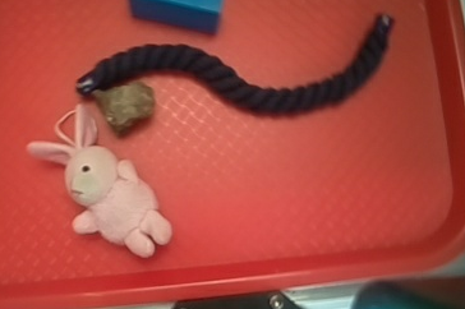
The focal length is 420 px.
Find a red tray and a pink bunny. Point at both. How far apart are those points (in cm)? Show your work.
Red tray: at (1, 0), depth ≈ 28.7 cm
Pink bunny: at (104, 183), depth ≈ 24.9 cm
Difference across the image ≈ 15.3 cm
Depth difference = 28.7 − 24.9 = 3.8 cm
Distance = √(difference across the image² + depth difference²) = √(15.3² + 3.8²) = 15.8 cm
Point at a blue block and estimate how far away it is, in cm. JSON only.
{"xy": [160, 0], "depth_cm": 26.0}
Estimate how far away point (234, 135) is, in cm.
28.4
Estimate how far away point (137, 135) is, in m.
0.28
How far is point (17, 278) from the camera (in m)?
0.28
